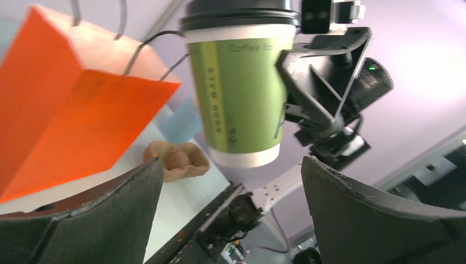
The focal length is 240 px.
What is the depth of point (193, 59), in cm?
17.1
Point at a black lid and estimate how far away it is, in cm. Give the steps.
Pixel: (211, 14)
Edge pixels: (186, 15), (294, 11)
Apparent size = √((294 - 186)² + (15 - 11)²) = 108 px
Actual size ≈ 7.4 cm
Depth = focal length · actual size / apparent size = 240 · 7.4 / 108 = 16.4 cm
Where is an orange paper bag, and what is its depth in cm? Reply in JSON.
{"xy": [78, 109], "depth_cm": 30.6}
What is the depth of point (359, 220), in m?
0.080
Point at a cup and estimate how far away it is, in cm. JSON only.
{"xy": [238, 31], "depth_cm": 14.9}
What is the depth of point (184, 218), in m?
0.609
